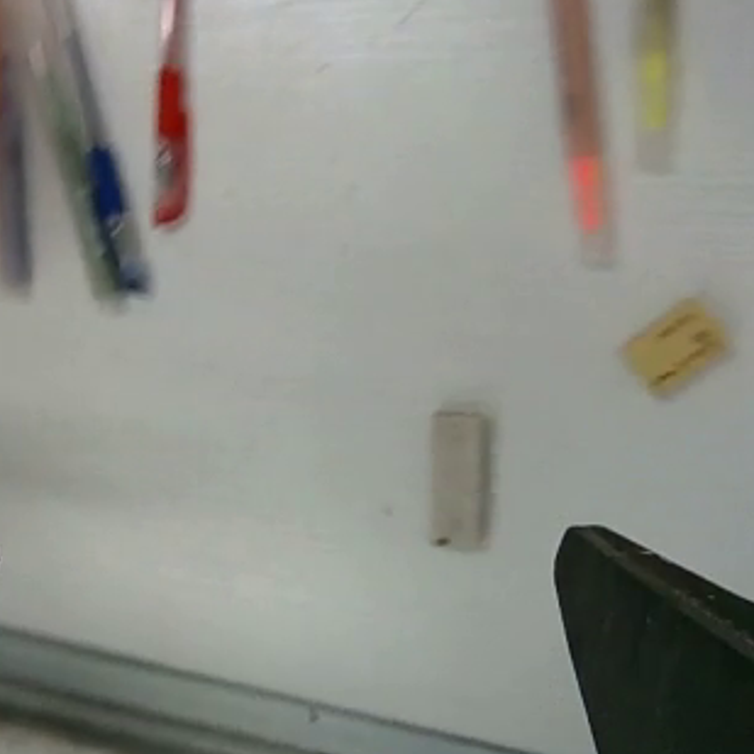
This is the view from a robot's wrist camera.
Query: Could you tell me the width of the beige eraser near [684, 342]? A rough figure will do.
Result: 0.03 m
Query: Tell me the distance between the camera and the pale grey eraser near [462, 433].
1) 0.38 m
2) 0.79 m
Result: 1
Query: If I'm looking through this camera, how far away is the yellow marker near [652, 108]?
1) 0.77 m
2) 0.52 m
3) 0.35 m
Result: 3
